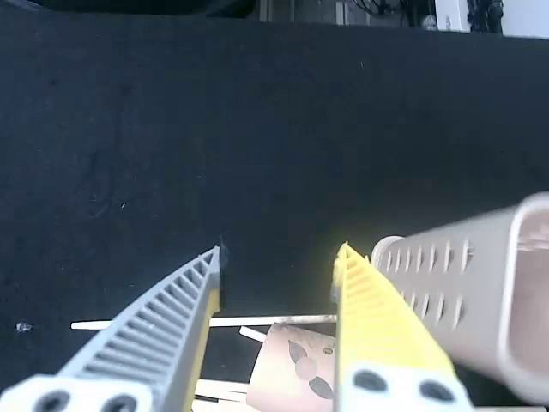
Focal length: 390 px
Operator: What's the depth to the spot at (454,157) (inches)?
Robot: 13.4 in
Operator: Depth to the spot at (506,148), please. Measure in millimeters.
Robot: 344 mm
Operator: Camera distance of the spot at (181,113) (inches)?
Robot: 13.3 in
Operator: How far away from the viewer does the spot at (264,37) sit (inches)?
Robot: 14.3 in
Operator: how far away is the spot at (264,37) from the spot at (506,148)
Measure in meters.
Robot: 0.240 m
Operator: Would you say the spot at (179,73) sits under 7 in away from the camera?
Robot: No
